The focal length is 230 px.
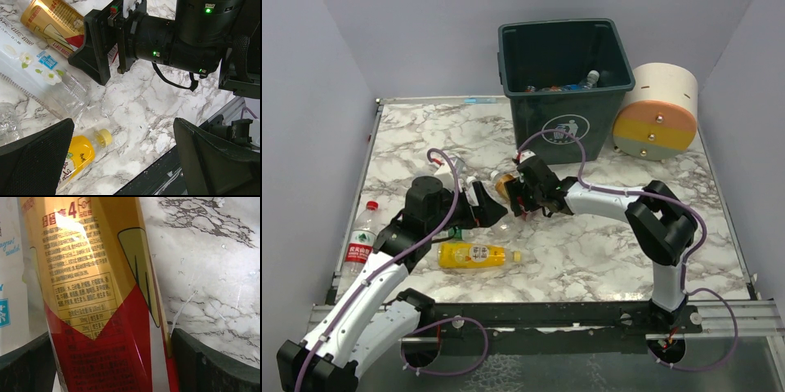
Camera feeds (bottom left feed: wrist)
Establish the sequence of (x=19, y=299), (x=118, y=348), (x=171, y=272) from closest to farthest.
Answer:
(x=118, y=348)
(x=19, y=299)
(x=171, y=272)

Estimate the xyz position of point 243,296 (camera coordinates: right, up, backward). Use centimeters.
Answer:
(7.9, -0.2, -15.8)

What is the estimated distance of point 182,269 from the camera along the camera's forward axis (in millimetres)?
161

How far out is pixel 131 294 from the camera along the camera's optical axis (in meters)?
0.097

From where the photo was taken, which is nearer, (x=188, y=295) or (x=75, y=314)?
(x=75, y=314)

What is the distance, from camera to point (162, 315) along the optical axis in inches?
4.21

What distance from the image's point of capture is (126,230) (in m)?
0.100

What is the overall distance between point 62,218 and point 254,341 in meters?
0.149

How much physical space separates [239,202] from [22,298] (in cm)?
15.6

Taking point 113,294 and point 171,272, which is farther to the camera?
point 171,272

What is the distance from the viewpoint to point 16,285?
0.138 m

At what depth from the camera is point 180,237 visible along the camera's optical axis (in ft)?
0.521

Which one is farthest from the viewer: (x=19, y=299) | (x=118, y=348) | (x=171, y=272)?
(x=171, y=272)

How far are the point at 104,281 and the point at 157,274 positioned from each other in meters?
0.075

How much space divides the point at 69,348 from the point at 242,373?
2.70 inches

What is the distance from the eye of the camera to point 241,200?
152 mm

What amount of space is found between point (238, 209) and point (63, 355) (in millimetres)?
143

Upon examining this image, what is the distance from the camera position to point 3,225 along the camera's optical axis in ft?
0.429

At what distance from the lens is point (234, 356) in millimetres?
163

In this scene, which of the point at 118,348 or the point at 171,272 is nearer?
the point at 118,348

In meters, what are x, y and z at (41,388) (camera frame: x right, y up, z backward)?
(-0.044, -0.047, -0.108)

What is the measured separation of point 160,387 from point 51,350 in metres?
0.062

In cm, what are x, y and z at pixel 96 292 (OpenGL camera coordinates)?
(-1.4, 0.1, -9.5)
